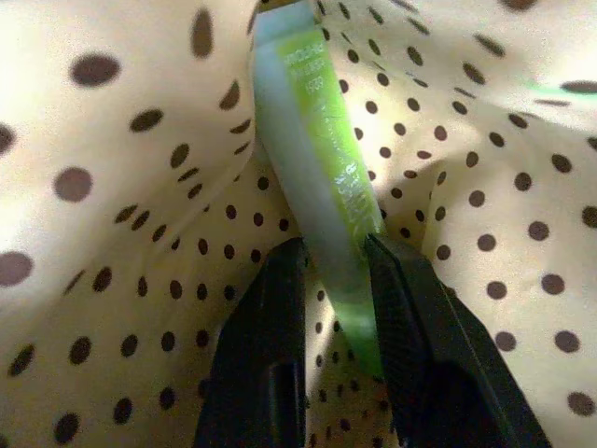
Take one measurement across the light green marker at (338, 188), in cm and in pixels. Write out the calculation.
Actual size ≈ 2.3 cm
Edge pixels: (288, 205), (368, 179)
Size in pixels = √((368 - 288)² + (205 - 179)²) = 84 px
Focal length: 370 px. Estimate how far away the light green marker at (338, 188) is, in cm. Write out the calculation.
Distance = focal length × actual size / size in pixels = 370 × 2.3 / 84 = 10.1 cm
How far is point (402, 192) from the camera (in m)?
0.115
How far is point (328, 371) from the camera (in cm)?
10.9
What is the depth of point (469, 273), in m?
0.096
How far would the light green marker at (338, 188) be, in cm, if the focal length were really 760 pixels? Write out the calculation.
Distance = focal length × actual size / size in pixels = 760 × 2.3 / 84 = 20.8 cm
